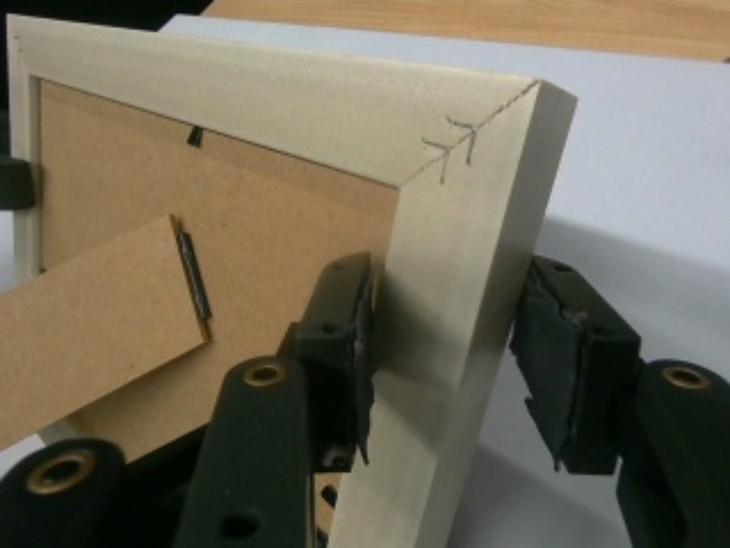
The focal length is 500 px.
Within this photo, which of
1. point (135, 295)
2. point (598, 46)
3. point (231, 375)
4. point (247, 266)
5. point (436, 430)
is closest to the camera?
point (231, 375)

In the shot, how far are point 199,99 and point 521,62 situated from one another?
0.216 metres

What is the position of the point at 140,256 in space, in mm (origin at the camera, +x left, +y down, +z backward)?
(80, -6, -182)

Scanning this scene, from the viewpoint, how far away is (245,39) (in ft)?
1.492

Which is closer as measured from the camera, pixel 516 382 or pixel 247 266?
pixel 247 266

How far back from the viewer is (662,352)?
176 millimetres

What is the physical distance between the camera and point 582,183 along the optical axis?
0.229m

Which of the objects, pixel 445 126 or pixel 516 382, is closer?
pixel 445 126

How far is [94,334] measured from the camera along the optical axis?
0.618ft

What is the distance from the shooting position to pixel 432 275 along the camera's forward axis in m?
0.091

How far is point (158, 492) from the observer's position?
0.063 meters

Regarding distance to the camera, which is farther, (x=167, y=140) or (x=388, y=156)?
(x=167, y=140)

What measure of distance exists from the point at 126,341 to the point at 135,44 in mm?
102

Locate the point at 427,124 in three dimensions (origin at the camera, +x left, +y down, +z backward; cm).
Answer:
(-1.1, -2.7, -8.8)

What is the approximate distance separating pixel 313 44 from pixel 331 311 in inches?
14.76

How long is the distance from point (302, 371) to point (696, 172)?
0.216 meters

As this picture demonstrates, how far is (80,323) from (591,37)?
32.4 cm

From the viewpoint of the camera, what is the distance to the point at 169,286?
17.7 cm

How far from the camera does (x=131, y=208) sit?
195 millimetres

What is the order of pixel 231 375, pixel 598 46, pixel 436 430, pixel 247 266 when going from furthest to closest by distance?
pixel 598 46 > pixel 247 266 > pixel 436 430 > pixel 231 375

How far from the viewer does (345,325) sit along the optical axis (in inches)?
2.97

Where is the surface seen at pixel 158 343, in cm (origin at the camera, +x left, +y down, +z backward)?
(7.1, 2.4, -17.7)

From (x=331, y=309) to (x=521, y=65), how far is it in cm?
26.7
